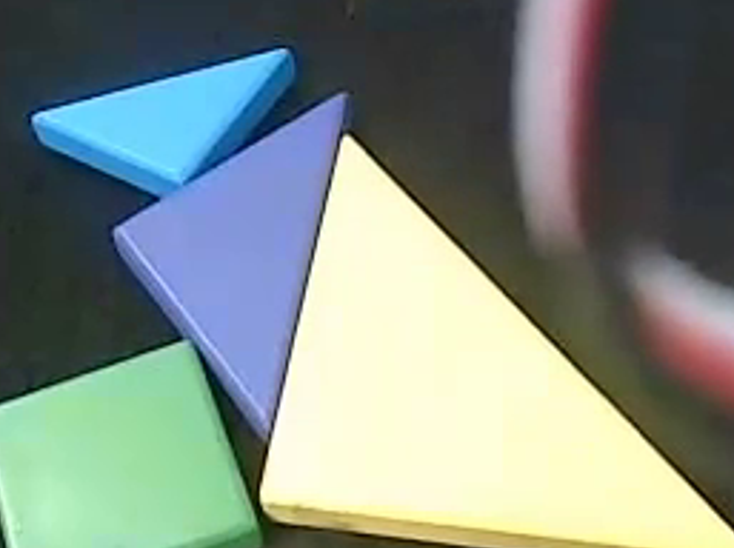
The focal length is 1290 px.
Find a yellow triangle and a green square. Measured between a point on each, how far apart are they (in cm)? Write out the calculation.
Yellow triangle: pixel (449, 401), depth: about 18.0 cm
Green square: pixel (115, 478), depth: about 18.2 cm
Difference across the image: about 4.8 cm
Depth difference = 18.2 - 18.0 = 0.2 cm
Straight-line distance = sqrt(difference across the image^2 + depth difference^2) = sqrt(4.8^2 + 0.2^2) = 4.8 cm
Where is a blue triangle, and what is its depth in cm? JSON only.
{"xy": [172, 121], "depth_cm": 21.4}
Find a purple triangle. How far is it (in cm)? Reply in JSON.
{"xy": [241, 238], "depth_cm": 20.0}
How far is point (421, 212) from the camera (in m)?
0.20
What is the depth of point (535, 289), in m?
0.20
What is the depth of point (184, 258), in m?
0.20
